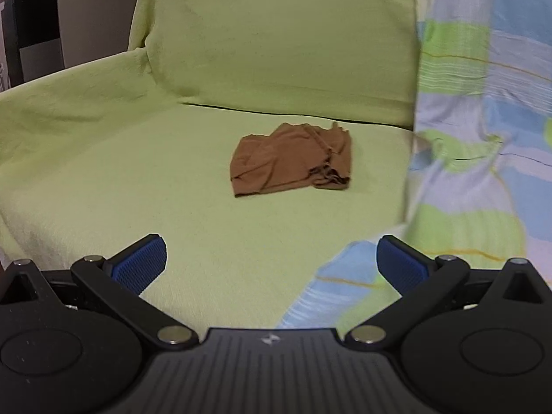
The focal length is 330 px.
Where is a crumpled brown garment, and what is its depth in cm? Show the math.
Position in the image: (293, 160)
Opposite edges: (230, 162), (351, 153)
Span in pixels = √((351 - 230)² + (162 - 153)²) = 121 px
Real span ≈ 19.7 cm
Distance = focal length · real span / span in pixels = 330 · 19.7 / 121 = 53.7 cm
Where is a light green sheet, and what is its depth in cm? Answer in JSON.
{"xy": [119, 182], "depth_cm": 50.6}
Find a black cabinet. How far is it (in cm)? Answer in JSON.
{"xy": [33, 33], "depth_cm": 145.8}
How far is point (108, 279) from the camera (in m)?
0.080
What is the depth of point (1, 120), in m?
0.558
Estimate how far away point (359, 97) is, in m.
0.673
